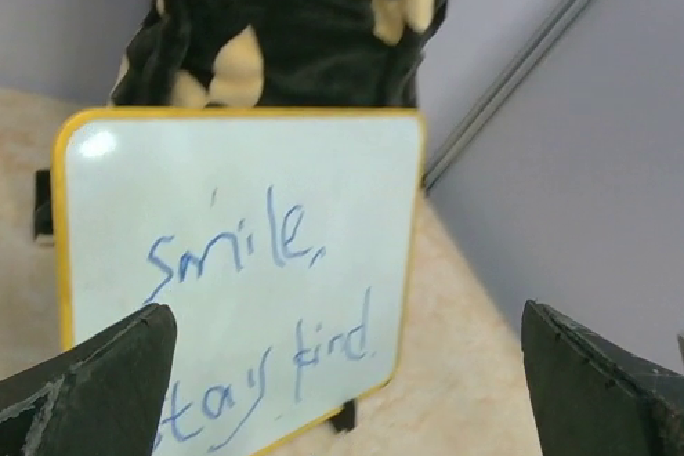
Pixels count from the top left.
How far must I push the gripper forward so the fingertips line up with the whiteboard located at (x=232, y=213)?
[1] 19.5 centimeters [2] 9.0 centimeters
Answer: [1]
Relative to the gripper, is the whiteboard on the left?
[1] Yes [2] No
Answer: [1]
